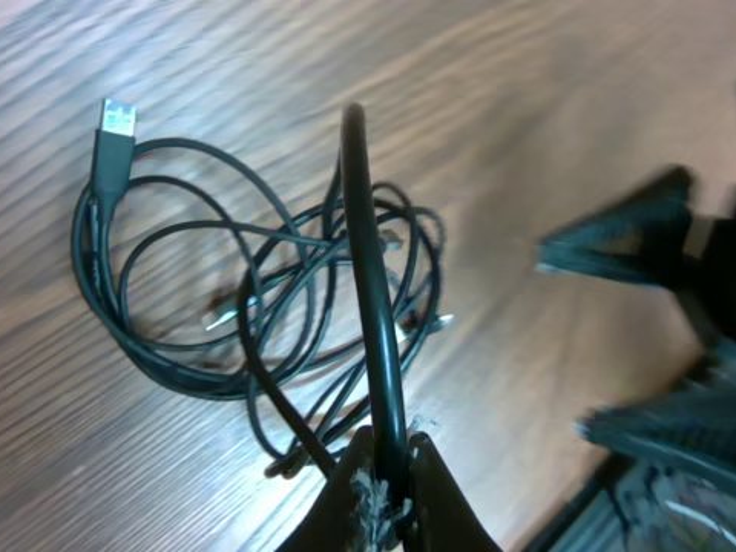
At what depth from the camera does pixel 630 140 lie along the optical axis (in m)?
0.38

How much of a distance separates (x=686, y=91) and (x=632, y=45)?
3.03 inches

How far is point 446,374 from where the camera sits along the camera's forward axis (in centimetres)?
33.6

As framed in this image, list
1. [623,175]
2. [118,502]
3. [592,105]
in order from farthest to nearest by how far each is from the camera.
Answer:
[623,175]
[592,105]
[118,502]

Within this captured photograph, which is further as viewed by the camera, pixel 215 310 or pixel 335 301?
pixel 335 301

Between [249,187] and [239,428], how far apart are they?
0.432 feet

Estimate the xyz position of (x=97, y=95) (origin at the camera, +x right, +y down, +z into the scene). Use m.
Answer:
(-0.120, -0.080, 0.229)

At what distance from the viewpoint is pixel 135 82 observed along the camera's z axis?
0.768ft

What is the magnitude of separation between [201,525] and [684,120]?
0.47 meters

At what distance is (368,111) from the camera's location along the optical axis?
0.28 m

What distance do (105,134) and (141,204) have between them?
40 mm

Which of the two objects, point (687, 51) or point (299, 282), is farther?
point (687, 51)

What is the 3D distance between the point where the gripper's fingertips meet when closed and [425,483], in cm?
2.7

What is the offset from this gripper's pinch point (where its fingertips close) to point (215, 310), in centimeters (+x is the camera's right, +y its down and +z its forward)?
(-8.4, -1.6, 17.0)

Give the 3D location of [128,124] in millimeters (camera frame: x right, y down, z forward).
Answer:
(-102, -64, 218)

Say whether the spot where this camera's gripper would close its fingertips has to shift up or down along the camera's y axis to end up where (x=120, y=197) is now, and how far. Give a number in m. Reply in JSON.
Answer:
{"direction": "up", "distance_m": 0.068}

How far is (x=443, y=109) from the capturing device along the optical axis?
0.30 meters

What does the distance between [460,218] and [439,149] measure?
4.6 cm

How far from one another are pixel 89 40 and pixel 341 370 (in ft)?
0.68

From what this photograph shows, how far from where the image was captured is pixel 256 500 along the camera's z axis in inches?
11.50

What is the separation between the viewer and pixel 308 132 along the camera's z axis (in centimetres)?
27.1

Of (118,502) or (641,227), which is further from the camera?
(118,502)

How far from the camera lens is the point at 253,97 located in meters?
0.26

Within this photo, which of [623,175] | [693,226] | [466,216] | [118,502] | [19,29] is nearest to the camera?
[19,29]

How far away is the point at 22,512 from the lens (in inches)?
9.56

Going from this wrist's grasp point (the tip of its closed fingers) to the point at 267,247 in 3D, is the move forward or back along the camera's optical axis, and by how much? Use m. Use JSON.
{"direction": "forward", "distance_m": 0.174}

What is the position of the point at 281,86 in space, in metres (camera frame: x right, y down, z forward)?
(-0.044, -0.098, 0.261)
